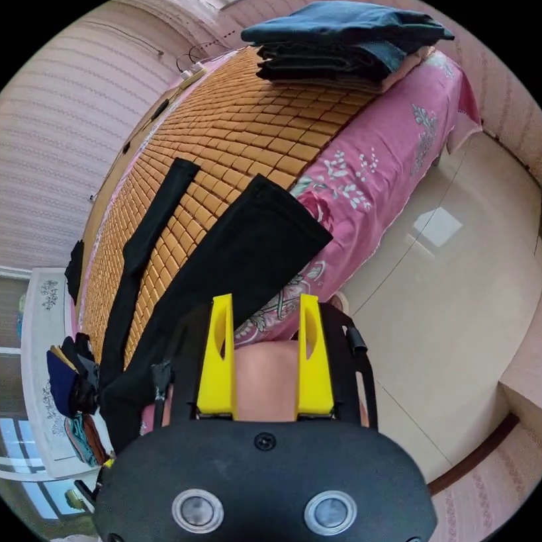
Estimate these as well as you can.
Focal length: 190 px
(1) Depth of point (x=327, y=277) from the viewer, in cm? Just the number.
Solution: 23.8
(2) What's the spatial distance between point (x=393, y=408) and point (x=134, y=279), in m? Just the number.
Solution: 0.918
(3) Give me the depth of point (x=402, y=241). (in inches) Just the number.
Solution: 23.7
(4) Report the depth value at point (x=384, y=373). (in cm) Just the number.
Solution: 53.2
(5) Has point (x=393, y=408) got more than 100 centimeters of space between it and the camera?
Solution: No.
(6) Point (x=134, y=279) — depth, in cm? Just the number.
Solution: 35.1
